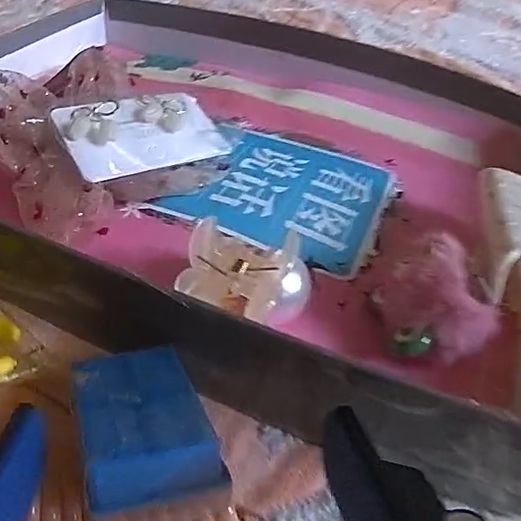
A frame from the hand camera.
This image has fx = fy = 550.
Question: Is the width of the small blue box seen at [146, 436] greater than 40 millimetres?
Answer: no

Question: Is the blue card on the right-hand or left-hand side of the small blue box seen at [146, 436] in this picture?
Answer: right

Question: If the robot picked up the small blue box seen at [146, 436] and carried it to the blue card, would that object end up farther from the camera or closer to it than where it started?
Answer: farther

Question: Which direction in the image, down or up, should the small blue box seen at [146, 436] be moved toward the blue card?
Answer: up

